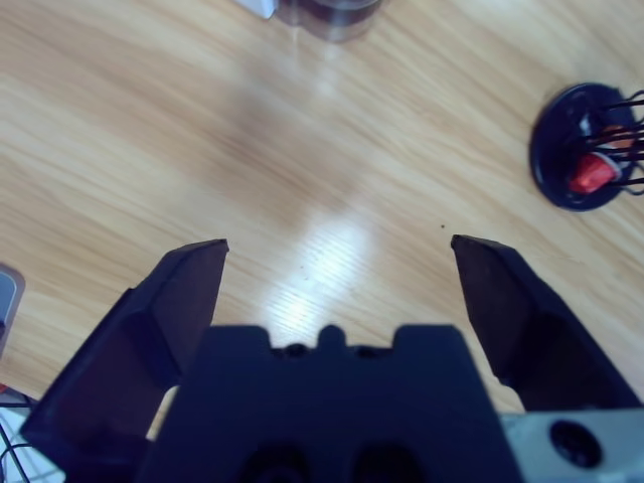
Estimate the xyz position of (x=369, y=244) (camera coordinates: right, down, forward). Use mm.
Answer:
(35, -11, 265)

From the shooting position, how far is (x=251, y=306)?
10.43 inches

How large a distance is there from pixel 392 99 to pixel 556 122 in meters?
0.144

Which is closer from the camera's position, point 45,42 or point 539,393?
point 539,393

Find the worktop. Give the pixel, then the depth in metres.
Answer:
[332, 252], 0.263 metres

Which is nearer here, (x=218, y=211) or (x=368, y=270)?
(x=218, y=211)

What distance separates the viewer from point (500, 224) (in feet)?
0.903

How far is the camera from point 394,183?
10.09 inches

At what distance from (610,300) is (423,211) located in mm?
230

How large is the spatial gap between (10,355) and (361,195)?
336 millimetres

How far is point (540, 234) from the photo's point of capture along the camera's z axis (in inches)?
11.10

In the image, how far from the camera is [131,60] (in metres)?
0.216

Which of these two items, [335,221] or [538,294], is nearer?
[538,294]

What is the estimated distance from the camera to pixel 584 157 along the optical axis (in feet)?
0.791

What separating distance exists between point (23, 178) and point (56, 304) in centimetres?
10.3

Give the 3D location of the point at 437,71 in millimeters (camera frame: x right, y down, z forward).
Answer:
(87, -149, 241)

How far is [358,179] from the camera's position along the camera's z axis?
25.2 cm

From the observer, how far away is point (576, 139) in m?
0.253
